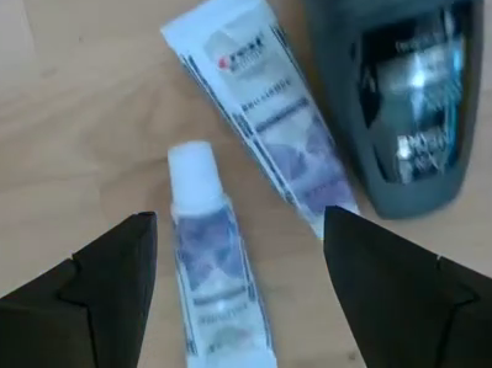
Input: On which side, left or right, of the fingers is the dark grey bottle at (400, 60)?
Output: right
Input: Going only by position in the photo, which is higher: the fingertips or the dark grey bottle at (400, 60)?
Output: the dark grey bottle at (400, 60)
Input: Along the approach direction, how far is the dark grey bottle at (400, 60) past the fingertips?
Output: 1.4 cm
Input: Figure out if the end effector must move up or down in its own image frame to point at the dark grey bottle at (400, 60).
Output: up
